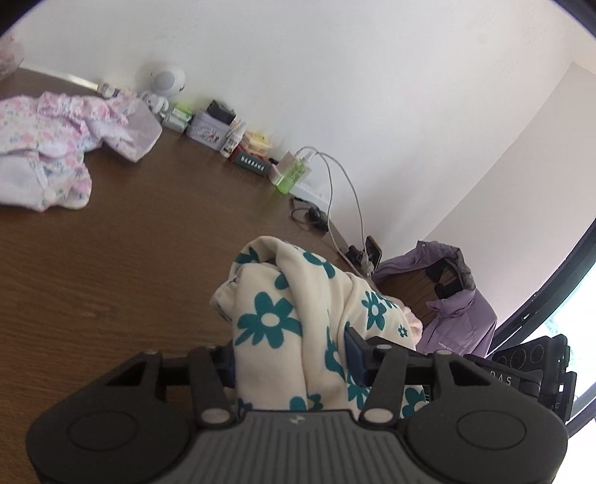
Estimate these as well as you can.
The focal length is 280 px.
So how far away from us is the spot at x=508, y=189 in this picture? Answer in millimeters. About 1023 mm
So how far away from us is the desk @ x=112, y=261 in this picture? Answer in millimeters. About 207 mm
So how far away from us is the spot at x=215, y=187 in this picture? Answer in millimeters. About 452 mm
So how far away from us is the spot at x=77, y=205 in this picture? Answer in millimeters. About 208 mm
